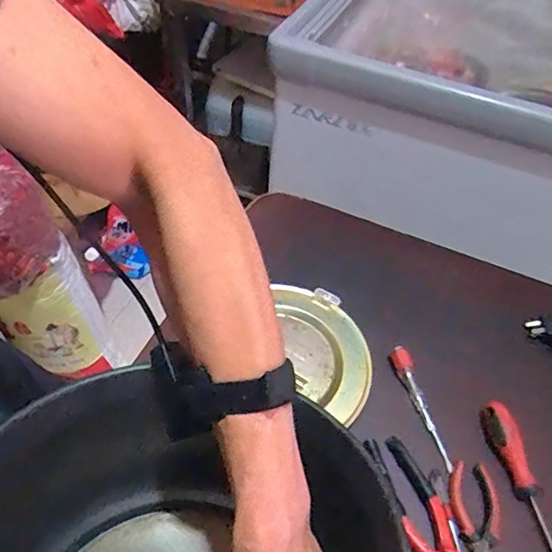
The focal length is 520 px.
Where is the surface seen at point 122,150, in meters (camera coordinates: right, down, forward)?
(-0.085, -0.070, 0.286)

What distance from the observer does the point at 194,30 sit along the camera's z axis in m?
1.543

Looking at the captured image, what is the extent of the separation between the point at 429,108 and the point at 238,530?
37.41 inches

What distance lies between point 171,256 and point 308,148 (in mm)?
1082

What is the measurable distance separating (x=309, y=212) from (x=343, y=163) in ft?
1.656

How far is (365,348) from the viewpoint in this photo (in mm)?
675

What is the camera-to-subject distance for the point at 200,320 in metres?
0.314

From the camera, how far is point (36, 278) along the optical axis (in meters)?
1.091

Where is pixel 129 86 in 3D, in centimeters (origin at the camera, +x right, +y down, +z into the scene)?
(-8.4, -10.9, 29.6)

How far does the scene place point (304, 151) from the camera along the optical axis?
4.440 ft

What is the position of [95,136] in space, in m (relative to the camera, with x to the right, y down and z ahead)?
(-0.096, -0.074, 0.274)

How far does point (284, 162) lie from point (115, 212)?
499mm

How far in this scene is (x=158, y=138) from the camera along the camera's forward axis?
11.91 inches

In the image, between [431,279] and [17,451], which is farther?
[431,279]

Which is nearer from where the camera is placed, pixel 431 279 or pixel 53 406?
pixel 53 406

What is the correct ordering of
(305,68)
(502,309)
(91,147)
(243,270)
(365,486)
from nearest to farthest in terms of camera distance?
(91,147) → (243,270) → (365,486) → (502,309) → (305,68)

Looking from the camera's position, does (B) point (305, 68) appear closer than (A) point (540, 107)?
No

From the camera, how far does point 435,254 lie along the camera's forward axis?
31.52 inches

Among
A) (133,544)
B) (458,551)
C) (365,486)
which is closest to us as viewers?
(365,486)

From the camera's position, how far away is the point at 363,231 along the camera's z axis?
0.819 m

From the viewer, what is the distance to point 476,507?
0.554m

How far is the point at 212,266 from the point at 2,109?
0.135 metres
